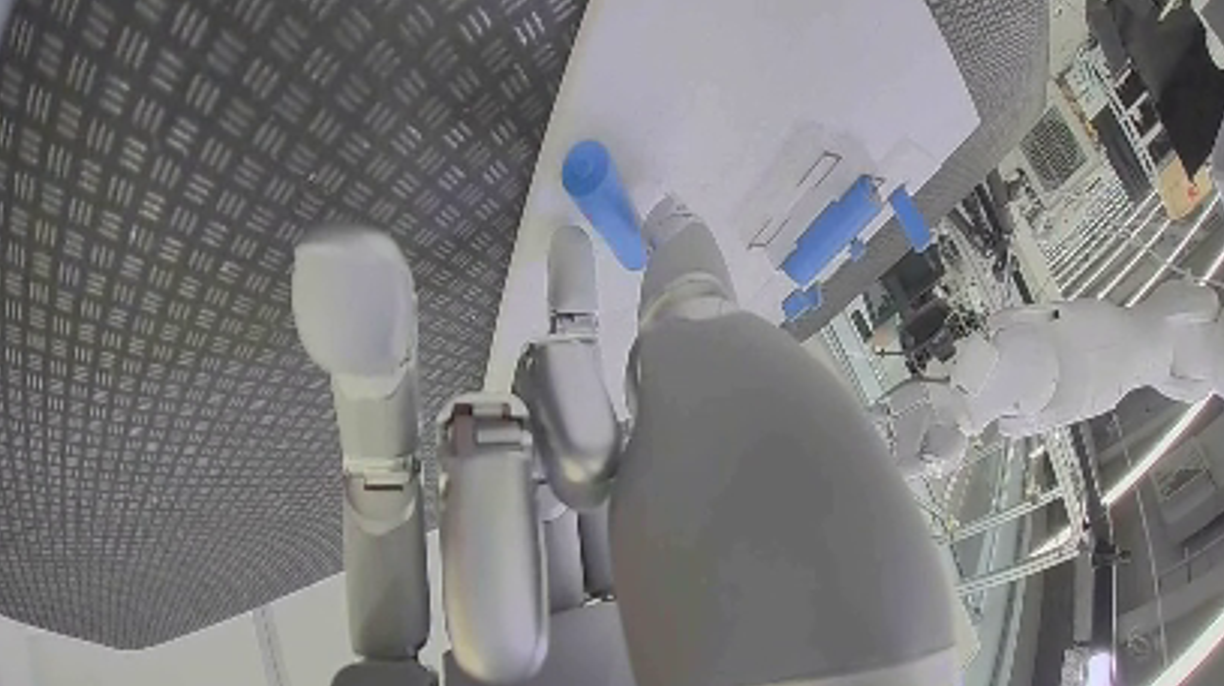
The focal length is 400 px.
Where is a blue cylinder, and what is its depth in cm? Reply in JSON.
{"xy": [858, 206], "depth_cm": 17.9}
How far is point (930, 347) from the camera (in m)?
1.604
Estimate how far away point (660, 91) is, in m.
0.103
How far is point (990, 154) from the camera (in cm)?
40.8
